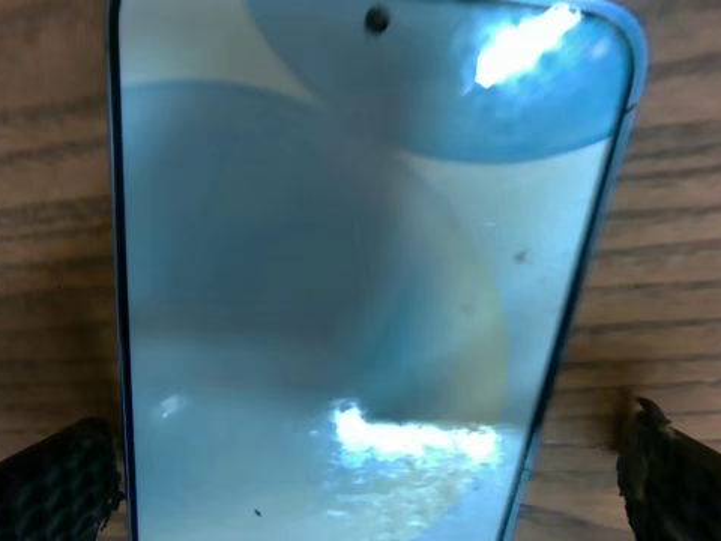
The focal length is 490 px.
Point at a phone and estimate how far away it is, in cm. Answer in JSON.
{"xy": [367, 145], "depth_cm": 7.1}
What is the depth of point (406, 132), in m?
0.070
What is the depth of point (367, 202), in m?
0.074
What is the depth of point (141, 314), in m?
0.080
